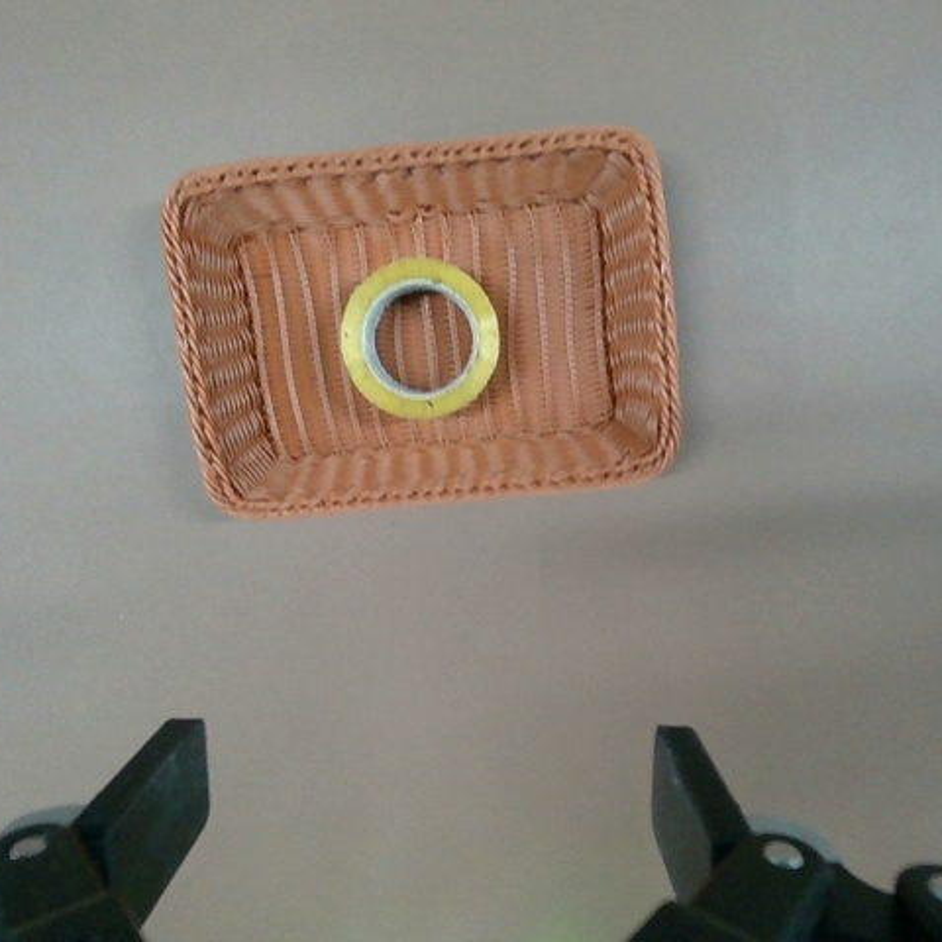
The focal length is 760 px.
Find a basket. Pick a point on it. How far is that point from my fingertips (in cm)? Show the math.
Where the fingertips would meet: at (431, 767), depth ≈ 16.4 cm
Basket: at (630, 295), depth ≈ 55.5 cm
Forward = object depth − fingertip depth = 55.5 − 16.4 = 39.1 cm
Right of the fingertips ≈ 12.1 cm
Down from the fingertips ≈ -19.7 cm
Total distance = √(forward² + right² + down²) = √(39.1² + 12.1² + (-19.7)²) = 45.4 cm
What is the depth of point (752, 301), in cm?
58.7
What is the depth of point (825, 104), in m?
0.565
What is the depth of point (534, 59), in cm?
56.0
